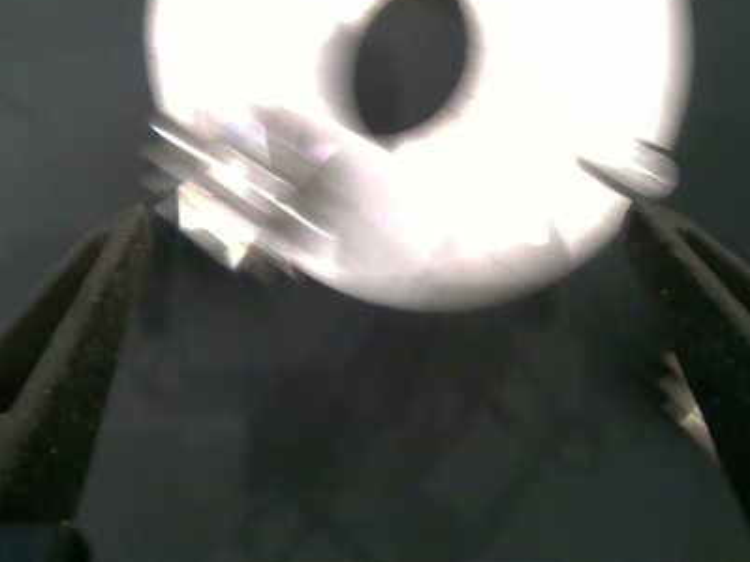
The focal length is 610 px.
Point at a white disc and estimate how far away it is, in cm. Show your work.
Position in the image: (468, 213)
Edge pixels: (162, 110), (681, 110)
Size in the image = 681 − 162 = 519 px
True size ≈ 15.7 cm
Depth = focal length × true size / size in the image = 610 × 15.7 / 519 = 18.5 cm
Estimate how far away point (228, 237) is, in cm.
16.6
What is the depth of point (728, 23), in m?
0.18
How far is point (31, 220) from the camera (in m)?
0.19
